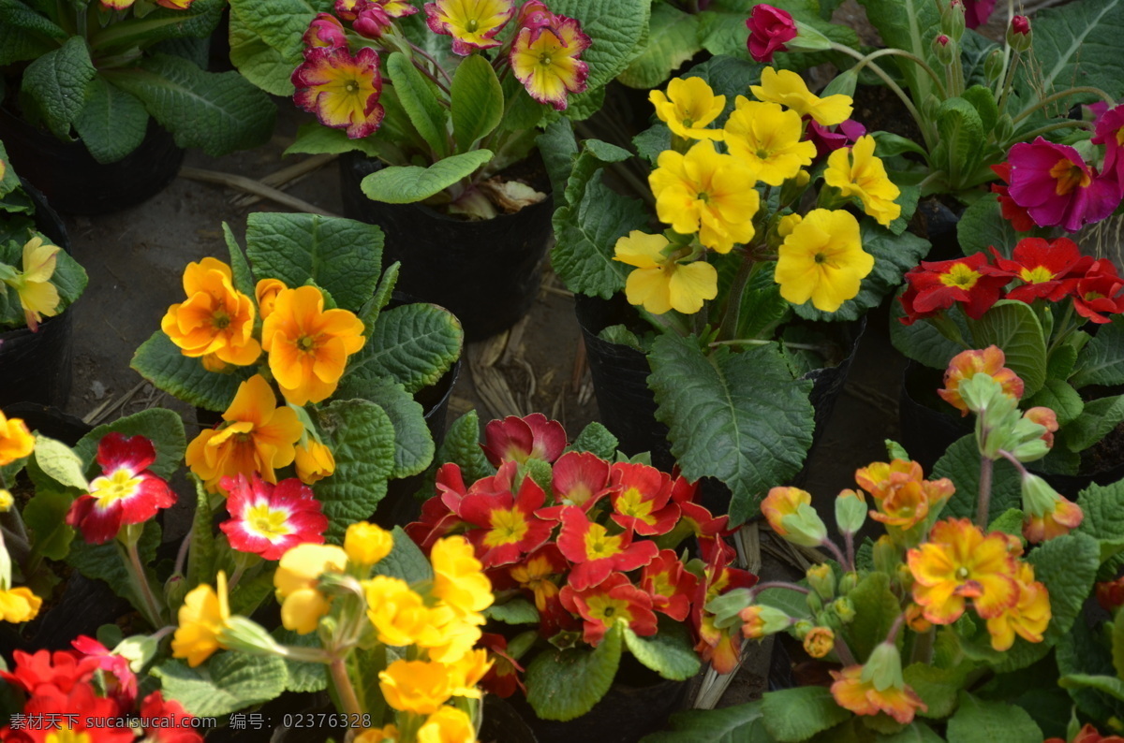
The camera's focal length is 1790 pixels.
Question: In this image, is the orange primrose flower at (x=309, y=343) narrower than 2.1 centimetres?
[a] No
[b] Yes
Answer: [a]

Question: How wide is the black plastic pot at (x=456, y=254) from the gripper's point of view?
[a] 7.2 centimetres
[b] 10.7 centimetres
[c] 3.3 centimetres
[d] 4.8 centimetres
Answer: [b]

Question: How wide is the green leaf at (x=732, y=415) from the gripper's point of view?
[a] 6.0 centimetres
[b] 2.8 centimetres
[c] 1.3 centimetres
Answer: [a]

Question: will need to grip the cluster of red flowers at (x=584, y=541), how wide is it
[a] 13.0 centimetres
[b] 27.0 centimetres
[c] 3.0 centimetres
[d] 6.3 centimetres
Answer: [a]

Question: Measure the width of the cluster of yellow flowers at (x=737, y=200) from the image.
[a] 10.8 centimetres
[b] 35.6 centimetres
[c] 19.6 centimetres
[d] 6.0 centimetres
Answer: [a]

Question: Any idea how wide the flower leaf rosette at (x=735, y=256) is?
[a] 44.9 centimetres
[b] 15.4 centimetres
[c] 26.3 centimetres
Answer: [b]

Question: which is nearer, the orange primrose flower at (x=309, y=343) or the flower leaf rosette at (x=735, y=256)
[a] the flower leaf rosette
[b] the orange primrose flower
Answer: [b]

